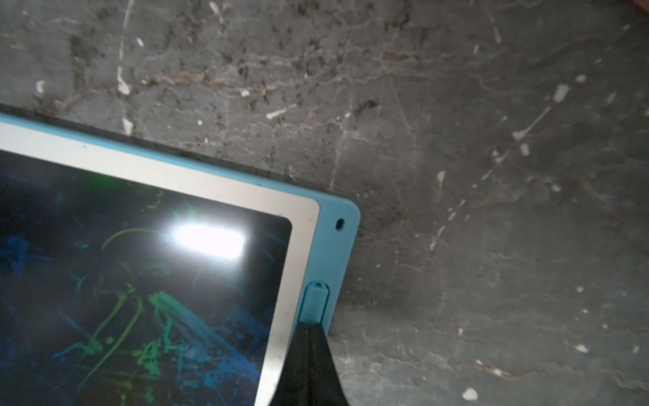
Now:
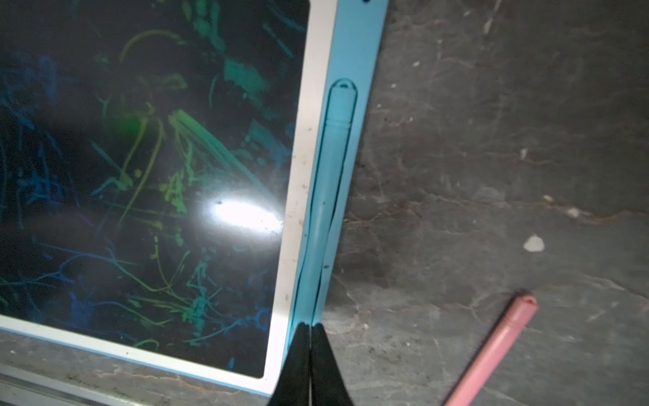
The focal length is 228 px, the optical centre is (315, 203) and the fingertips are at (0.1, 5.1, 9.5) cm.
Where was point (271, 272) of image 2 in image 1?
out of view
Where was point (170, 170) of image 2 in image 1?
[145, 338]
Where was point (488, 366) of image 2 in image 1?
out of view
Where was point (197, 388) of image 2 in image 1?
out of view
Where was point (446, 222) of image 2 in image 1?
[401, 378]
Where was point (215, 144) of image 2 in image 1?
[196, 320]
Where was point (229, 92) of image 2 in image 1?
[212, 281]
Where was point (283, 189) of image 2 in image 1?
[259, 358]
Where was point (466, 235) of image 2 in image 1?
[418, 388]
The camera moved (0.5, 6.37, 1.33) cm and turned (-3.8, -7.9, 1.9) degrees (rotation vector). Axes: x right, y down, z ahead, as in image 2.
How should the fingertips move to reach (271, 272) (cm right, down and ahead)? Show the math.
Same point in image 1: out of view, so can't triangulate
Depth ≈ 10.9 cm
Right of the camera ≈ -2.1 cm
Down from the camera ≈ 3.1 cm
From the fingertips = (right, down, depth) - fingertips = (-2.1, 3.1, 10.9) - (0.1, 5.1, 9.5) = (-2.2, -2.0, 1.4) cm
Would closing now pinch that exact spot? no
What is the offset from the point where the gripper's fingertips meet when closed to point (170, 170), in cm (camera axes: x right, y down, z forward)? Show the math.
Same point in image 1: (145, 338)
Lens distortion: small
Without the rotation = (145, 338) rotated by (3.8, 7.9, -1.9) degrees = (198, 313)
Parallax in y = 313 - 170 = 143 px
Pixels from centre = 313 - 203 = 110 px
Depth = (focal length × move down - pixels from centre × move ahead) / parallax = (228 × 6.37 - 110 × 1.33) / 143 = (1452.36 - 146.3) / 143 = 1306.06 / 143 = 9.1 cm
Right of the camera = (x - centre x) × depth / focal length = (170 - 315) × 9.1 / 228 = -5.8 cm
Down from the camera = (y - centre y) × depth / focal length = (170 - 203) × 9.1 / 228 = -1.3 cm
From the fingertips = (right, down, depth) - fingertips = (-5.8, -1.3, 9.1) - (0.1, 5.1, 9.5) = (-5.9, -6.4, -0.4) cm
Would closing now pinch that exact spot? no
